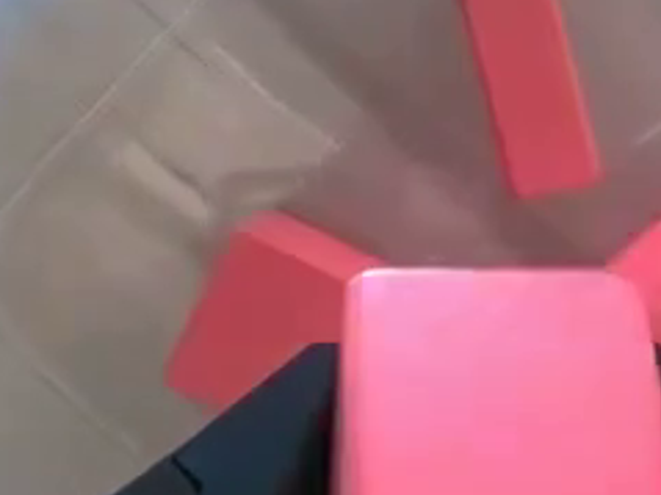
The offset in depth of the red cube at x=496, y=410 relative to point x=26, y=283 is -0.108 m.
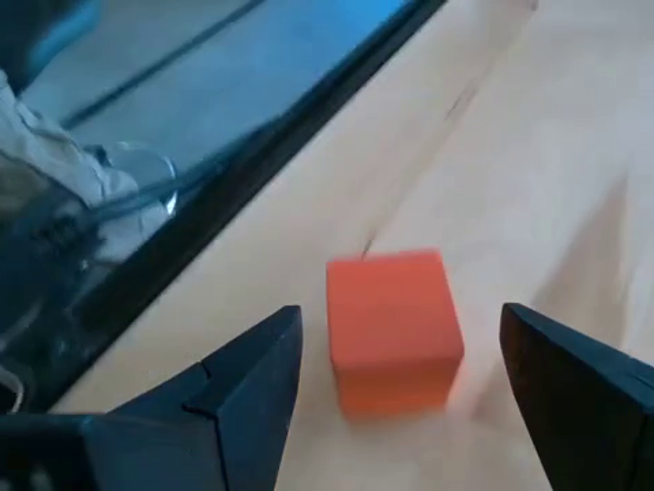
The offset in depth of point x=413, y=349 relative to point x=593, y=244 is -0.054 m.
